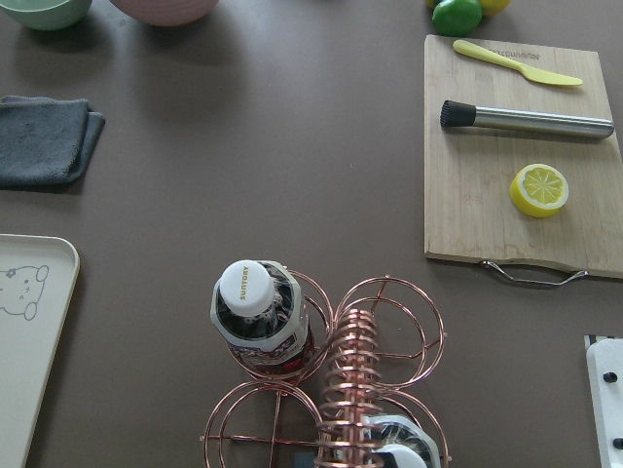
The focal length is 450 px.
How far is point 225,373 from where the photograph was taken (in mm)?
450

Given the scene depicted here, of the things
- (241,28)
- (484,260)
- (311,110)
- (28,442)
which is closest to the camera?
(28,442)

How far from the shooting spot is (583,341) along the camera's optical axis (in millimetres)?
473

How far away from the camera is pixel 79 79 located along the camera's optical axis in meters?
0.598

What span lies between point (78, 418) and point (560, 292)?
51.0 cm

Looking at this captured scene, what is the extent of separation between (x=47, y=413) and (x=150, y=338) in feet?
0.372

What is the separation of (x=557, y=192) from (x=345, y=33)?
1.179 feet

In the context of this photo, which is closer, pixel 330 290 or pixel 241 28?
pixel 330 290

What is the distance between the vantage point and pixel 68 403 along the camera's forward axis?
0.434 m

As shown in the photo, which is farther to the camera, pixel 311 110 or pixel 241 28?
pixel 241 28

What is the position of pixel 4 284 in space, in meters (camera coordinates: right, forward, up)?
(-0.327, 0.479, -0.050)

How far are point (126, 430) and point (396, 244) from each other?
13.13 inches

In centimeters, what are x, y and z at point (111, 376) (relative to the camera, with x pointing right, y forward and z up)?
(-19.7, 44.5, -13.8)

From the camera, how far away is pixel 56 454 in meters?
0.415

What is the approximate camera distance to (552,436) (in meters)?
0.434

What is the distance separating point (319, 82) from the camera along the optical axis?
0.608 m

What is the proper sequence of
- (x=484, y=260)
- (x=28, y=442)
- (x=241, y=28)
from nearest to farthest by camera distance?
(x=28, y=442) → (x=484, y=260) → (x=241, y=28)

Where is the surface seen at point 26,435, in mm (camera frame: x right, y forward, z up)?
(-265, 418, -184)

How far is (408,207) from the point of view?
0.534 meters

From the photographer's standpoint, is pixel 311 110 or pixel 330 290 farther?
pixel 311 110

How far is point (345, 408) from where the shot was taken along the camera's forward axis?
1.059 feet

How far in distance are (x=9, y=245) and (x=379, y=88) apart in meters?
0.485

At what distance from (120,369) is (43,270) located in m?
0.142
